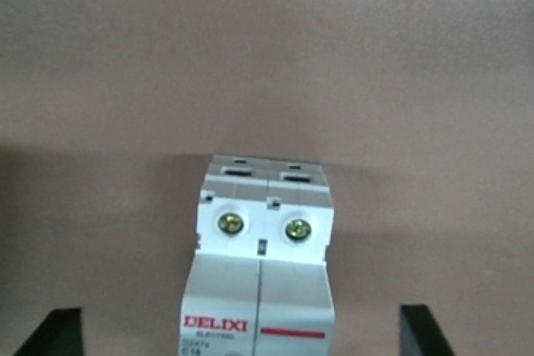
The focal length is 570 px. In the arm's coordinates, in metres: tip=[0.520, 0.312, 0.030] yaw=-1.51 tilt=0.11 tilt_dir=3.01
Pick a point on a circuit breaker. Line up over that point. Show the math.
Circuit breaker: at (255, 309)
Where the gripper would land: (241, 319)
Offset right in the picture ≈ 0.006 m
Offset up in the picture ≈ 0.020 m
Picture right, in the arm's axes = (cos(yaw), sin(yaw)) = (cos(-1.51), sin(-1.51)) = (0.061, -0.998)
Picture up, in the arm's axes = (-sin(yaw), cos(yaw)) = (0.998, 0.061)
Move = offset right * picture right + offset up * picture up = 0.006 * (0.061, -0.998) + 0.020 * (0.998, 0.061) = (0.020, -0.005) m
New position = tip + move = (0.520, 0.312) + (0.020, -0.005) = (0.540, 0.307) m
Length of the move = sqrt(0.020^2 + (-0.005)^2) = 0.021 m
Lined up already (within 0.02 m)? 0.021 >= 0.02, so no
